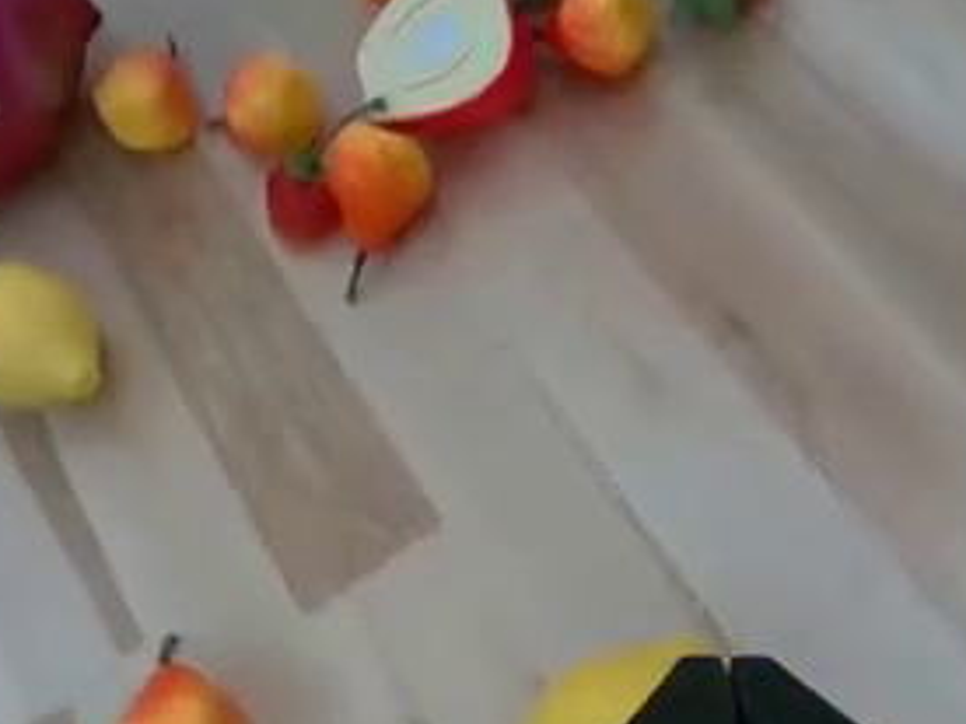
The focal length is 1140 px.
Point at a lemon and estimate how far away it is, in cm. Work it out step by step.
Location: (8, 316)
Edge pixels: (15, 264), (15, 407)
Apparent size = 407 - 264 = 143 px
True size ≈ 4.3 cm
Depth = focal length · true size / apparent size = 1140 · 4.3 / 143 = 34.3 cm
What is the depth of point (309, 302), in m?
0.351
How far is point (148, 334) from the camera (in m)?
0.363
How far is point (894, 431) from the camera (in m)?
0.289
